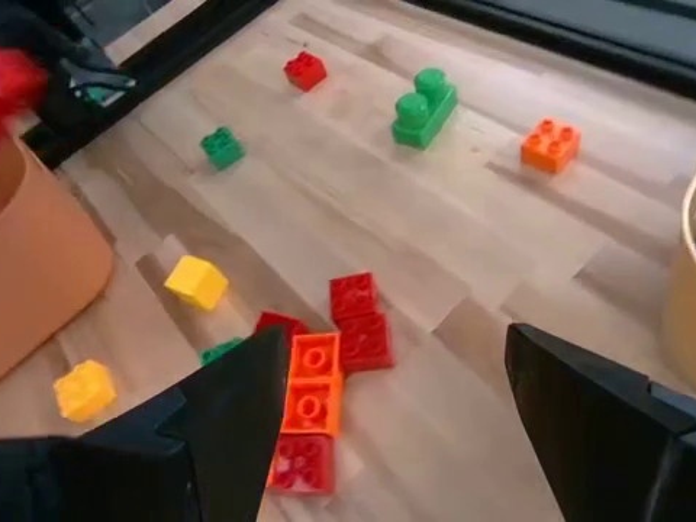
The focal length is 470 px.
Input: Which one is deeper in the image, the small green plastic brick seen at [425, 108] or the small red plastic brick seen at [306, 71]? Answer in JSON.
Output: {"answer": "small red plastic brick"}
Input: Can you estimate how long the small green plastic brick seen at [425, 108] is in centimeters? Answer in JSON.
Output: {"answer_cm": 6.6}
